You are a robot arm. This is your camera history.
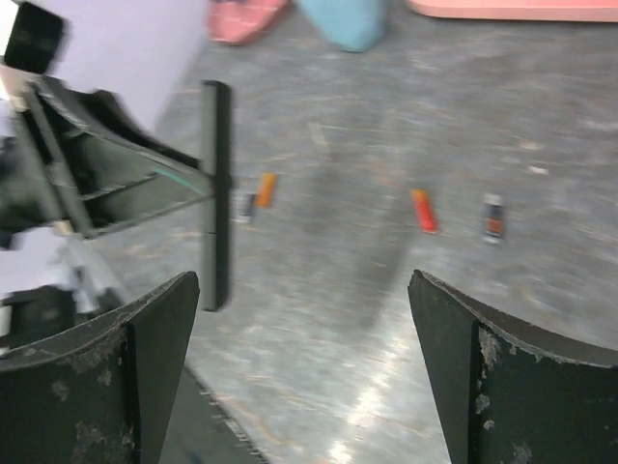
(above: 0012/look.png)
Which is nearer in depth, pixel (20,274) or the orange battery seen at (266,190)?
The orange battery seen at (266,190), it seems.

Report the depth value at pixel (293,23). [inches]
It's roughly 21.6in from the lens.

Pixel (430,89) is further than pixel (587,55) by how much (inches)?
Pixel (430,89) is 2.8in farther back.

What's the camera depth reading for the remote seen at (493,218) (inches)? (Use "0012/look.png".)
Looks like 12.3in.

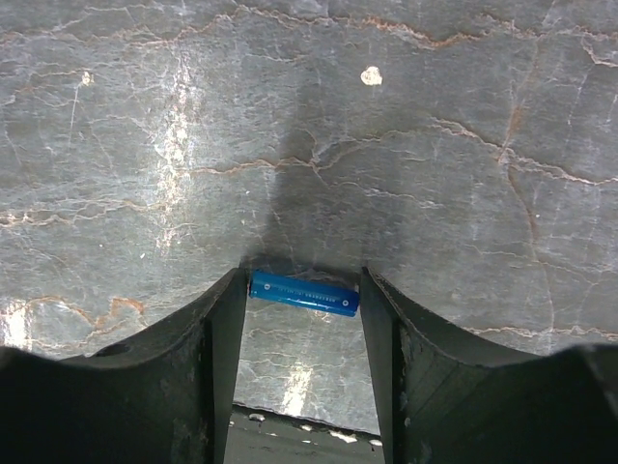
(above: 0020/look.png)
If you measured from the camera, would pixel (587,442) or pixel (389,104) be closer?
Closer: pixel (587,442)

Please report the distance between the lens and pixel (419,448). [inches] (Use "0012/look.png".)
11.7in, roughly.

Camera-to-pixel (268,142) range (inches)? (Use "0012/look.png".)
19.7in.

